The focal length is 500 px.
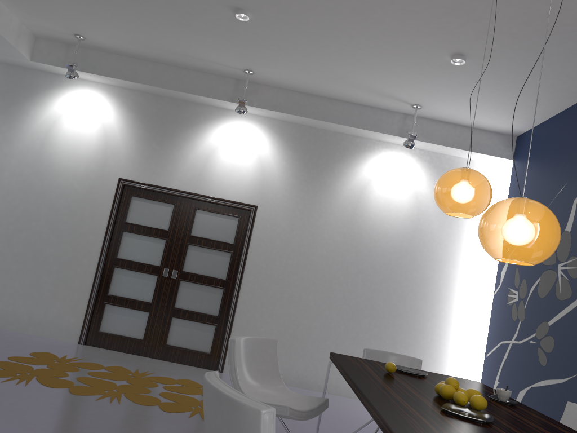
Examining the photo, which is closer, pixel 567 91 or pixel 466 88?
pixel 567 91

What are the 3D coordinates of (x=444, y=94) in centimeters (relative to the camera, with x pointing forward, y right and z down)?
(536, 168, -131)

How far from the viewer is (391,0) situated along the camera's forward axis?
387 cm

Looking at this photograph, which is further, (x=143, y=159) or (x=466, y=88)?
(x=143, y=159)

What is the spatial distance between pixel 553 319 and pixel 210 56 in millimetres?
4409

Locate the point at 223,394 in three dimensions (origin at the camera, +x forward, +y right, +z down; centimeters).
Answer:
(181, -24, 64)

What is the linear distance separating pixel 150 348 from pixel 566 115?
17.3 feet

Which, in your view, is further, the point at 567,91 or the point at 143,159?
the point at 143,159

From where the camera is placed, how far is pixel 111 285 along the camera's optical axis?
6.10 metres

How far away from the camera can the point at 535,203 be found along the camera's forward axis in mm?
2279

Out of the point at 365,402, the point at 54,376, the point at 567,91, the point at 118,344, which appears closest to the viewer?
the point at 365,402

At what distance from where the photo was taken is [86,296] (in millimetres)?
6037

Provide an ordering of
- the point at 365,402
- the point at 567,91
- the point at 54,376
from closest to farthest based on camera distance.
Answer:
the point at 365,402 < the point at 54,376 < the point at 567,91

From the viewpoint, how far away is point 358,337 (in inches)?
240

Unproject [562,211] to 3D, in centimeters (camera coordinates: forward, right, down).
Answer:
(482, 264, -5)

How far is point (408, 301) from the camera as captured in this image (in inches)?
243

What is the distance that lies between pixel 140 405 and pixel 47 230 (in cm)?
300

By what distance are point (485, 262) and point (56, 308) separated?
5294 millimetres

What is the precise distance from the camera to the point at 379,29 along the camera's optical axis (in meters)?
4.33

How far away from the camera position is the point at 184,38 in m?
5.28

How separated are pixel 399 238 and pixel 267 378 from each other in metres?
3.29

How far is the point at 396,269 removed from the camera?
6.21 meters

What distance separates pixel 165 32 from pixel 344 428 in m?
4.33
